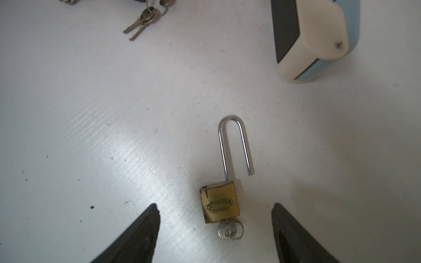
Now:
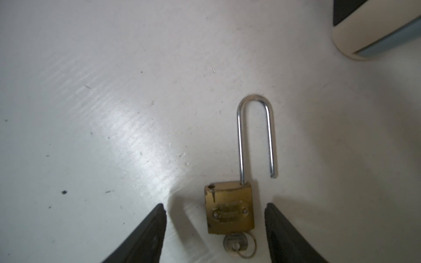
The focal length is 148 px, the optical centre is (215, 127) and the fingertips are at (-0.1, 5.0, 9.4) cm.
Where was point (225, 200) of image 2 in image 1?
[215, 195]
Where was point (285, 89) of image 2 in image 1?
[251, 109]
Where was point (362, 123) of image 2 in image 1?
[310, 127]
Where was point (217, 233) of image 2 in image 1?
[212, 222]
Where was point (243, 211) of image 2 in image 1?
[230, 202]
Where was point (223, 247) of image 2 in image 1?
[218, 235]
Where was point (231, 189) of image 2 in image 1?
[218, 186]
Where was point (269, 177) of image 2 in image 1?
[247, 175]
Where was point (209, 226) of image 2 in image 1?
[205, 217]
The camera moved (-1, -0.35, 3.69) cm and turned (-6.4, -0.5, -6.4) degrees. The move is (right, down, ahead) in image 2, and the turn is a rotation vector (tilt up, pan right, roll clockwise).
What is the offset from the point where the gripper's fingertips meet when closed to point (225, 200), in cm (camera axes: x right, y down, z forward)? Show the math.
Match in image 1: (215, 195)
Lens distortion: small
Without the rotation = (215, 195) rotated by (6.4, 0.5, 6.4) degrees = (210, 176)
Disparity in y = 176 - 200 = -24 px
Pixels from centre = 176 - 127 = 49 px
Depth = (focal length * move down - pixels from centre * move ahead) / disparity = (148 * (-0.35) - 49 * 3.69) / (-24) = (-51.8 - 180.81) / (-24) = -232.61 / (-24) = 9.7 cm
Right of the camera: about 0.7 cm
Down from the camera: about 4.5 cm
Offset = (right, down, depth) - fingertips = (0.7, 4.5, 9.7) - (-0.1, 5.0, 9.4) = (0.8, -0.5, 0.3) cm
Between the fingers? yes
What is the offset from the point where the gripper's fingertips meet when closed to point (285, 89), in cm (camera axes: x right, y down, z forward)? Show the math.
Match in image 1: (251, 109)
Lens distortion: small
Without the rotation = (251, 109) rotated by (6.4, 0.5, 6.4) degrees = (256, 96)
Disparity in x = 256 - 285 = -29 px
Pixels from centre = 256 - 215 = 41 px
Depth = (focal length * move right - pixels from centre * move ahead) / disparity = (148 * (-1) - 41 * 3.69) / (-29) = (-148 - 151.29) / (-29) = -299.29 / (-29) = 10.3 cm
Right of the camera: about 4.8 cm
Down from the camera: about -2.5 cm
Offset = (right, down, depth) - fingertips = (4.8, -2.5, 10.3) - (-0.1, 5.0, 9.4) = (4.9, -7.5, 0.9) cm
Between the fingers? no
